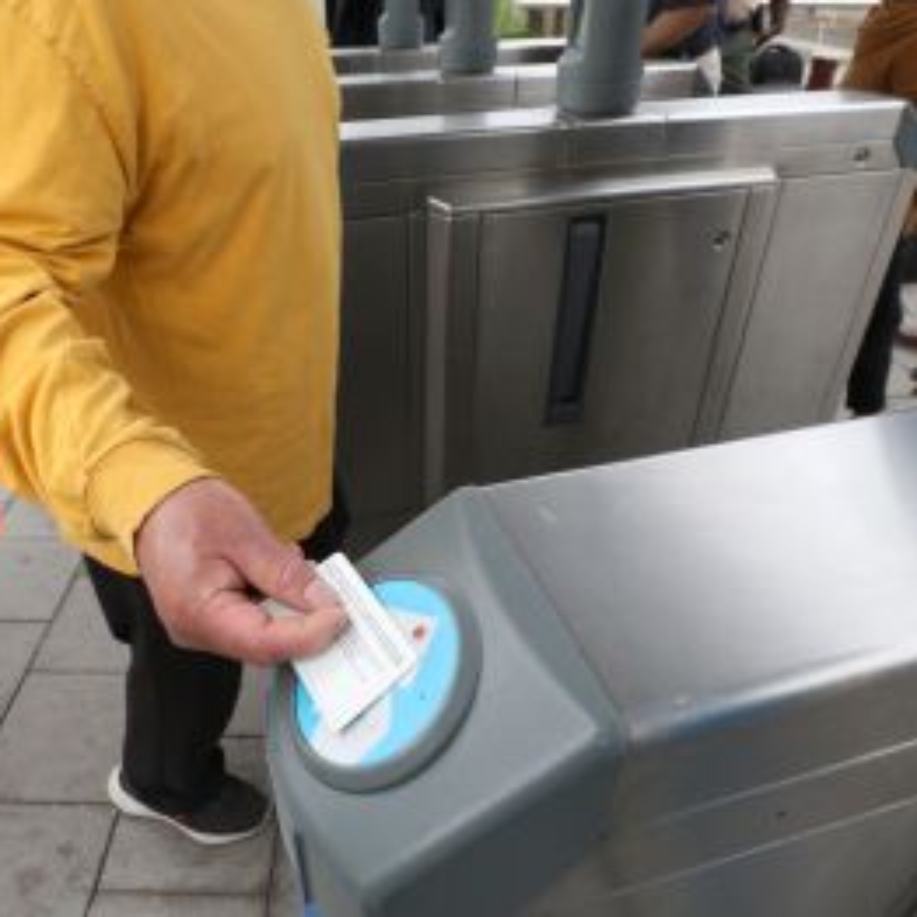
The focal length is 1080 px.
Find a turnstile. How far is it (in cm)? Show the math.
Pixel: (607, 285)
Edge pixels: (341, 369), (908, 187)
Span in the image = √((908 - 341)² + (369 - 187)²) = 595 px
Physical span ≈ 78.4 cm
Distance = focal length × physical span / span in the image = 1080 × 78.4 / 595 = 142.3 cm
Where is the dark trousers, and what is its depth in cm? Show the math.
Pixel: (180, 687)
Edge pixels: (145, 799), (334, 498)
Span in the image = √((334 - 145)² + (799 - 498)²) = 355 px
Physical span ≈ 40.6 cm
Distance = focal length × physical span / span in the image = 1080 × 40.6 / 355 = 123.5 cm
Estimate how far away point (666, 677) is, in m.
0.577
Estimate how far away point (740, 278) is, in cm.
146.4
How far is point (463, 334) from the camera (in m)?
1.393
